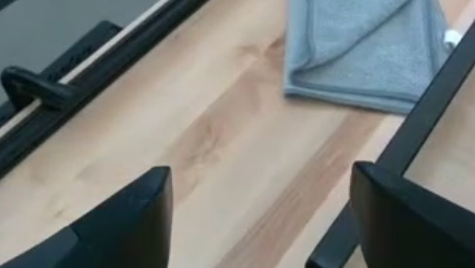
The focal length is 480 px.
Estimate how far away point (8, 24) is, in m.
1.806
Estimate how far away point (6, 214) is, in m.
0.384
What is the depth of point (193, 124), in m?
0.424
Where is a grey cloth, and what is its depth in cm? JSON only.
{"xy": [365, 25], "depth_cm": 45.8}
